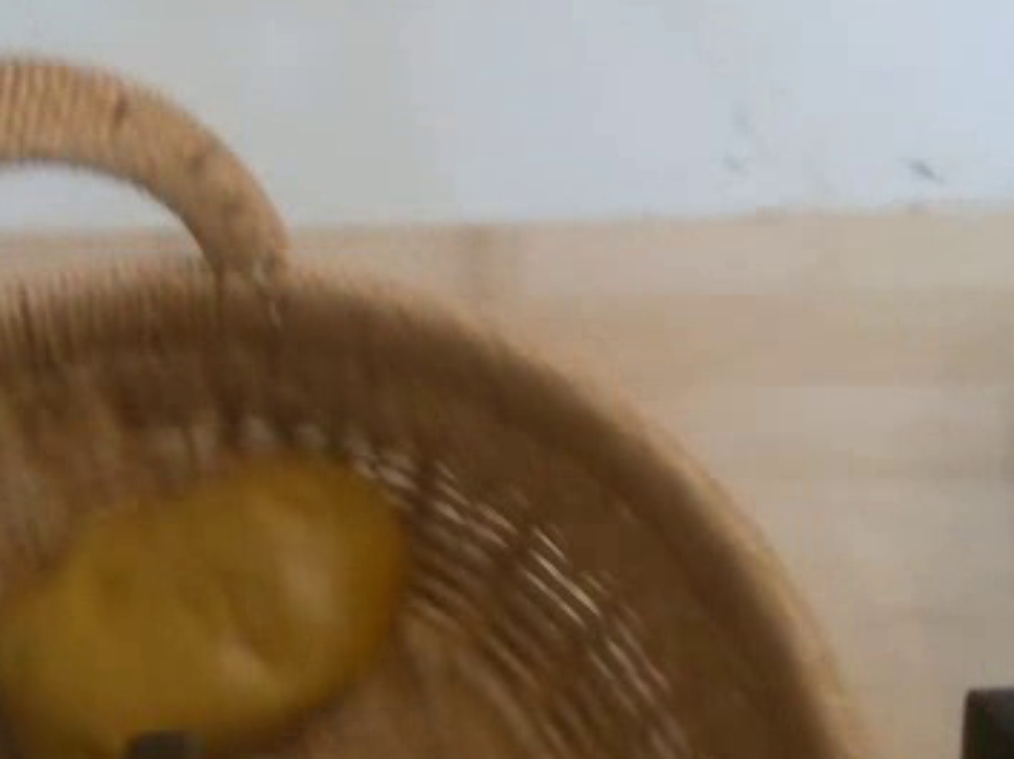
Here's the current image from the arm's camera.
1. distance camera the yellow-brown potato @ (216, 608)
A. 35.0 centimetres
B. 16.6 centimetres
A.
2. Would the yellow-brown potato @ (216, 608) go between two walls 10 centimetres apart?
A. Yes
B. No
A.
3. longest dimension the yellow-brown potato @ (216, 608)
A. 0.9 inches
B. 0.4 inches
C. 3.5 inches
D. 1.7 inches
C.
